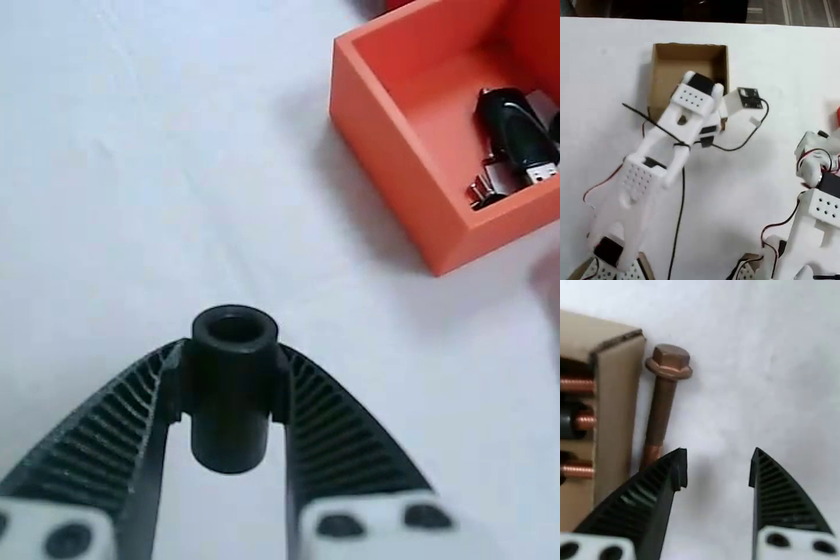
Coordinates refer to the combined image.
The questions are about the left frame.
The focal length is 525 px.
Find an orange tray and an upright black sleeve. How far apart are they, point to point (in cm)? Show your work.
Orange tray: pixel (390, 140), depth ≈ 21.8 cm
Upright black sleeve: pixel (231, 407), depth ≈ 12.4 cm
Offset across the image ≈ 10.8 cm
Depth offset = 21.8 − 12.4 = 9.4 cm
Distance = √(offset across the image² + depth offset²) = √(10.8² + 9.4²) = 14.3 cm
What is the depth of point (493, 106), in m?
0.248
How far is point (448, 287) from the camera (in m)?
0.231
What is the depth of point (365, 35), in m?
0.226
